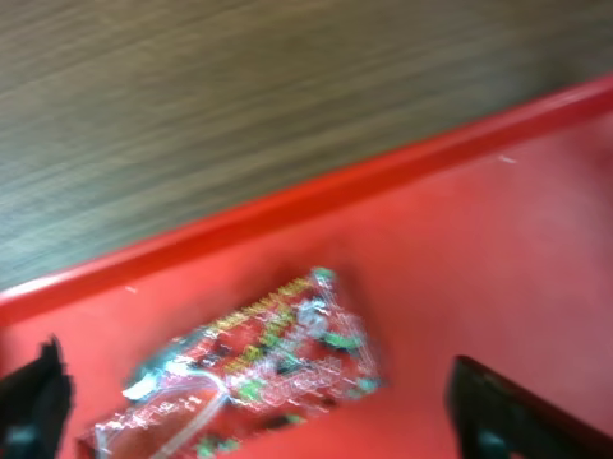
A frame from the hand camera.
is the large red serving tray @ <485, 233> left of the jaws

No

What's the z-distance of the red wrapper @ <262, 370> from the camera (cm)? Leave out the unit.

17.9

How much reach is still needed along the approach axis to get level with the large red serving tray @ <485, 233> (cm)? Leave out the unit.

9.1

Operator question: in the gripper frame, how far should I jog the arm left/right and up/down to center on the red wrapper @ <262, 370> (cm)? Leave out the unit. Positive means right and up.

[+0.2, -6.1]

